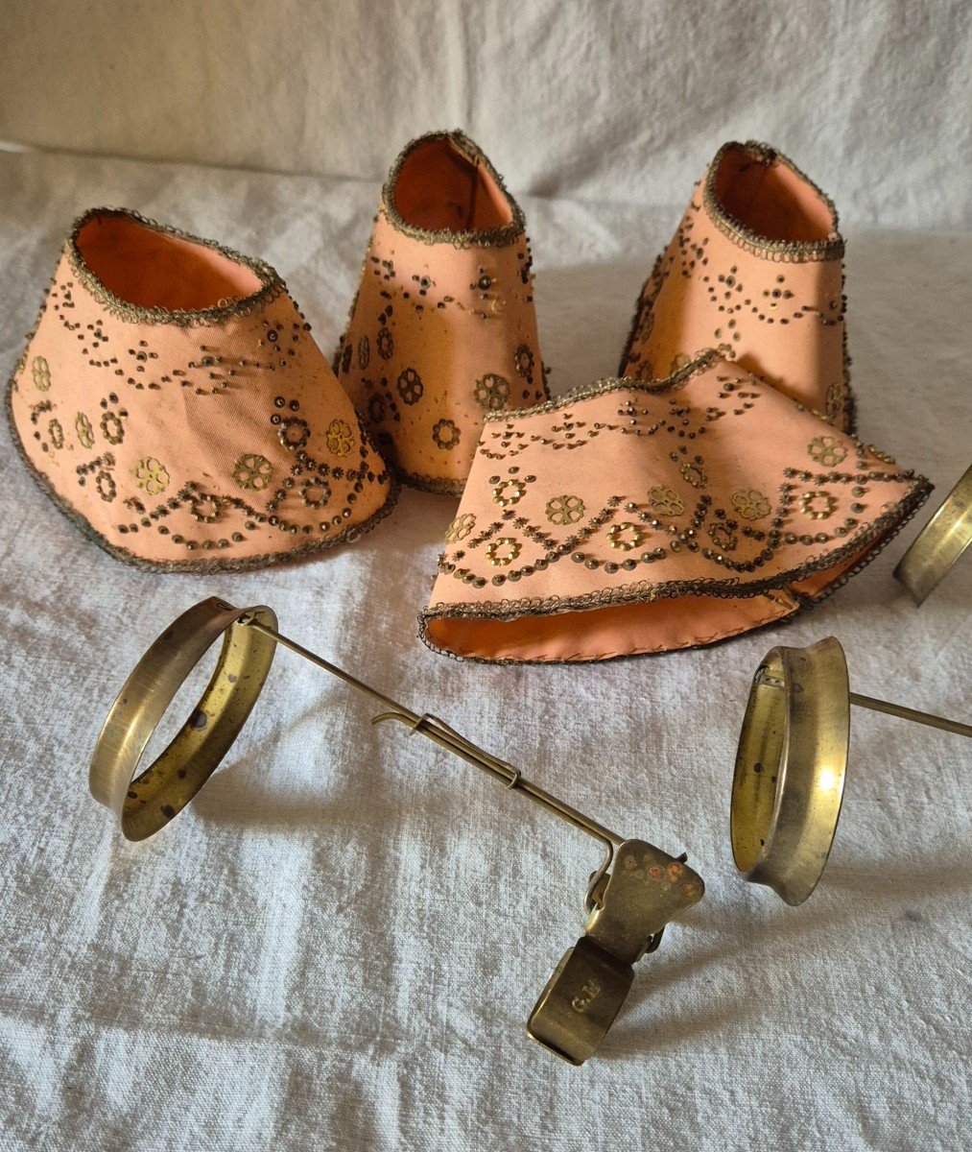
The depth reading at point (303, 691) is 41.4 centimetres.
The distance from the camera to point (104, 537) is 43.6 centimetres.
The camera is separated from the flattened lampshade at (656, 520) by 40.8 centimetres.
